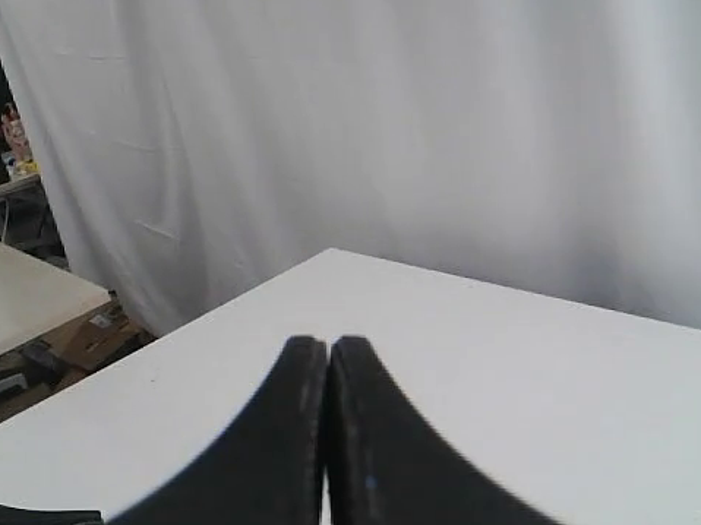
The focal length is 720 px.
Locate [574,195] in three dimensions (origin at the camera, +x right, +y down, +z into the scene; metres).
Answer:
(0.263, -0.080, 0.861)

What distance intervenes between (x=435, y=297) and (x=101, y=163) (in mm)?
1193

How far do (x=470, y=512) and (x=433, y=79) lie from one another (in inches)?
35.30

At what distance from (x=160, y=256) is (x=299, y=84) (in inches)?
33.64

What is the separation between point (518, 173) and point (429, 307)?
8.07 inches

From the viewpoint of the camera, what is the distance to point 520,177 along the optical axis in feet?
2.96

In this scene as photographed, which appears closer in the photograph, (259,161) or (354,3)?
(354,3)

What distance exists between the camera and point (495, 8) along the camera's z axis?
814 millimetres

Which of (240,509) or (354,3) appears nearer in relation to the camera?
(240,509)

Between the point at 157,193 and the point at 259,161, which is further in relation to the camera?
the point at 157,193

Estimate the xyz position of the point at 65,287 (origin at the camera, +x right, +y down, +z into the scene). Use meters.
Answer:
(-0.574, 0.050, 1.435)

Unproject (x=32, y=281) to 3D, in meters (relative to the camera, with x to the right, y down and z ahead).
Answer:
(-0.675, 0.040, 1.516)

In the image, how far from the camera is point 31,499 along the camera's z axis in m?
0.78

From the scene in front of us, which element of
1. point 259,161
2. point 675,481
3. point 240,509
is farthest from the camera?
point 259,161

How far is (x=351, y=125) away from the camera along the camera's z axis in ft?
3.49

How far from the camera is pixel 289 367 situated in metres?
0.10

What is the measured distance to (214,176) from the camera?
4.725 feet

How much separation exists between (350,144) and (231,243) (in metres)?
0.51

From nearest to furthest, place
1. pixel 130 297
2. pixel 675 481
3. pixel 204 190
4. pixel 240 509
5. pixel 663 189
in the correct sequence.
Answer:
pixel 240 509 → pixel 675 481 → pixel 663 189 → pixel 204 190 → pixel 130 297

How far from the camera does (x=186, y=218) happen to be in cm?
161.6

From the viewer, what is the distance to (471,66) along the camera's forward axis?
872mm

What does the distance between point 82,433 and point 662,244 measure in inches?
27.76

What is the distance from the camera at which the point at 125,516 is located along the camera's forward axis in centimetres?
6.4
